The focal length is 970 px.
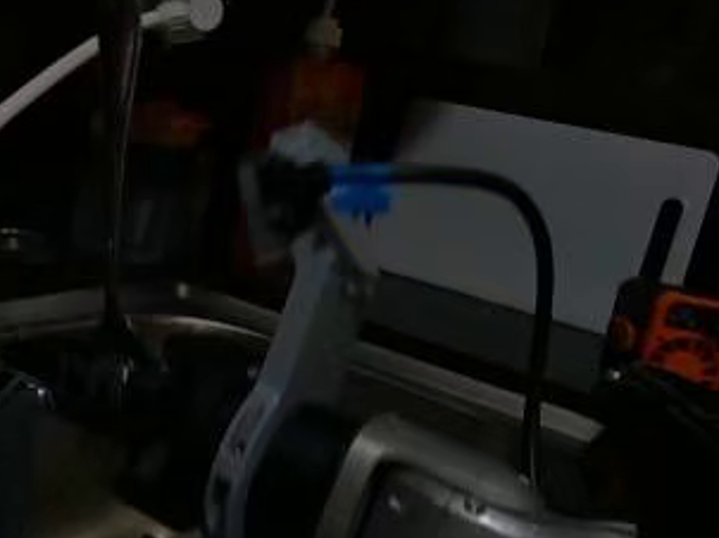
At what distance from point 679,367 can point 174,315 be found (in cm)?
38.7

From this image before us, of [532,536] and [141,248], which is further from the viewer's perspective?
[141,248]

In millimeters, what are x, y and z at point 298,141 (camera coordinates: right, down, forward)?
(-53, -111, 832)

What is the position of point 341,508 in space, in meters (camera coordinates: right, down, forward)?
(-0.005, 0.068, 0.275)

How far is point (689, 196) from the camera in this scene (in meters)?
0.87

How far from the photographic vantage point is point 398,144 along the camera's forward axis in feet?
3.19

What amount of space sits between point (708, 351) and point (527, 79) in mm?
342

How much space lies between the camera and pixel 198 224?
0.87 m

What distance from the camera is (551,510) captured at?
10.60 inches

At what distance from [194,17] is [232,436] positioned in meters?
0.42

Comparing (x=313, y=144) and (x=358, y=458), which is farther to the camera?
(x=313, y=144)

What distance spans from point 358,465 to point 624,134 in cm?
68.9

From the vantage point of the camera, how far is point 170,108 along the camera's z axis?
797 mm

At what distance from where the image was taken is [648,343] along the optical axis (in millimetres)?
708

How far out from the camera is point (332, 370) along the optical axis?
0.983 feet

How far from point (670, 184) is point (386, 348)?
0.30 metres

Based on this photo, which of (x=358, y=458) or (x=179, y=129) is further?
(x=179, y=129)

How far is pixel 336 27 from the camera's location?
0.84 m

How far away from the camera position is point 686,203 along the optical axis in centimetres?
87.1

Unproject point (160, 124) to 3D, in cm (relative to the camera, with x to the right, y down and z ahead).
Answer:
(-16.2, -11.8, 77.7)

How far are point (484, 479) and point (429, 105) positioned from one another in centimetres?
72.2
